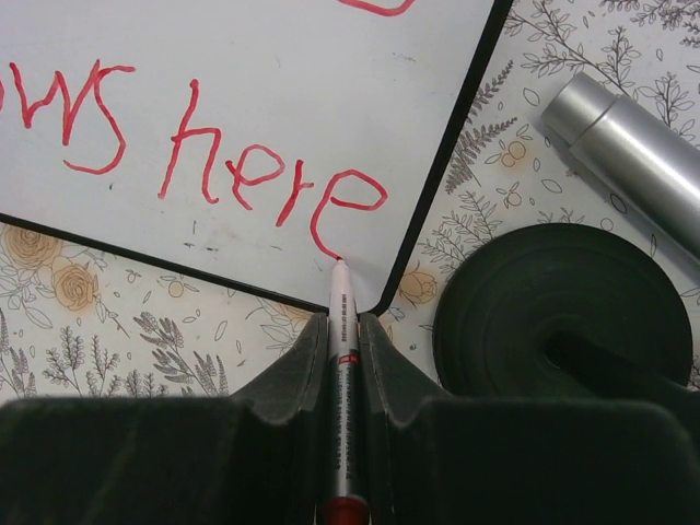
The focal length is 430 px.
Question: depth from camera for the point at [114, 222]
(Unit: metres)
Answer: It's roughly 0.206 metres from the lens.

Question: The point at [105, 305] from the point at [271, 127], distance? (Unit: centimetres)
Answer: Close to 15.7 centimetres.

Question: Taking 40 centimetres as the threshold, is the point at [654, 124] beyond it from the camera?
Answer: No.

